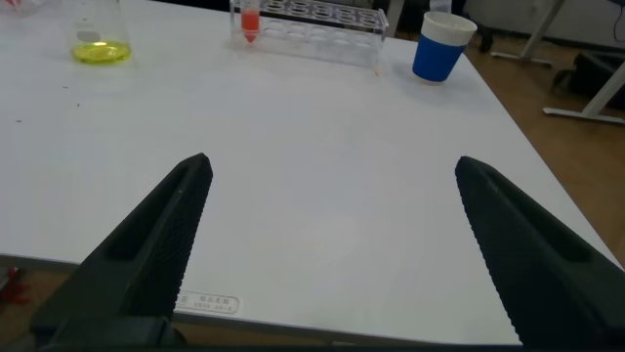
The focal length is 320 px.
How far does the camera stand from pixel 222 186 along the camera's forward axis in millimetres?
294

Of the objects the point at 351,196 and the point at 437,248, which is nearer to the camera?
the point at 437,248

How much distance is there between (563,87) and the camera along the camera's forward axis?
2412 millimetres

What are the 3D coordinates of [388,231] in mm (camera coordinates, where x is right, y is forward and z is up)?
(69, 281, -46)

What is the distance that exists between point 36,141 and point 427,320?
38.3cm

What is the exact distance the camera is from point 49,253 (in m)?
0.22

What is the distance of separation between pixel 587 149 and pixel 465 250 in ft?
6.99

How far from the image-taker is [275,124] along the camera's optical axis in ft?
1.23

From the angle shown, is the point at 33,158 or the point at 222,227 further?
the point at 33,158

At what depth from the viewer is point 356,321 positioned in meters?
0.22

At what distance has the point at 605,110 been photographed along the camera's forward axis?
2.22 m

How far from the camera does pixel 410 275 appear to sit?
0.827ft

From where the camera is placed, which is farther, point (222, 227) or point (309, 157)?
point (309, 157)

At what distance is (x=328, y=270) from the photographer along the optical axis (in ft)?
0.81

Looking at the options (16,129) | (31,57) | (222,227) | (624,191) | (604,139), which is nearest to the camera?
(222,227)

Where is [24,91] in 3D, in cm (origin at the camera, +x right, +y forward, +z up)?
(-32.6, 35.9, 10.0)

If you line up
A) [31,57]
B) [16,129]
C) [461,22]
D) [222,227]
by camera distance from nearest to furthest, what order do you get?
[222,227], [16,129], [31,57], [461,22]

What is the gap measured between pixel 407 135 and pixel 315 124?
0.12m

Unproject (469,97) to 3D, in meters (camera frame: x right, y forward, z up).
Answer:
(0.248, 0.491, 0.128)

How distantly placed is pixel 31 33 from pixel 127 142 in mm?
314

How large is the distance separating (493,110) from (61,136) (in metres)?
0.55

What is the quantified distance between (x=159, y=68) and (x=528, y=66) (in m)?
3.09

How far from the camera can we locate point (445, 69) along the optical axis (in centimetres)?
48.6
